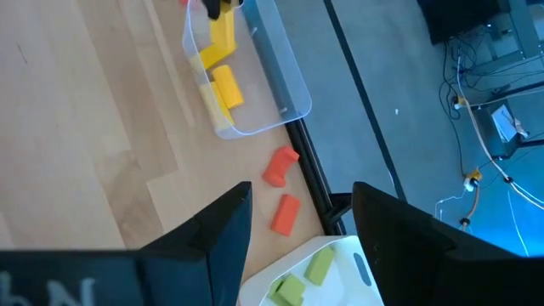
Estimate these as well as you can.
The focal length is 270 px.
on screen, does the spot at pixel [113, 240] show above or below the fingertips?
below
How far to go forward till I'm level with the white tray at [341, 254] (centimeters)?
27.2 cm
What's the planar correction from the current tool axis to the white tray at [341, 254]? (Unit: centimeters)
10.3 cm to the right, 26.4 cm down
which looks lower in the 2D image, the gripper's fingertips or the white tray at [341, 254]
the white tray at [341, 254]
